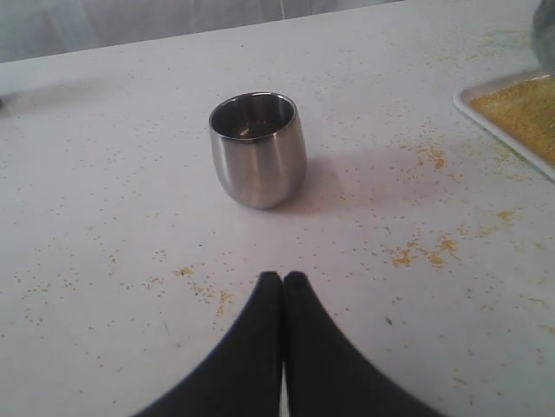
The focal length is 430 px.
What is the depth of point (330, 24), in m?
0.639
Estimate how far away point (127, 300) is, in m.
0.302
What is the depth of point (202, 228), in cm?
34.5
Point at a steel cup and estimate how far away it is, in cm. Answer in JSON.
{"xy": [258, 149], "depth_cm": 30.5}
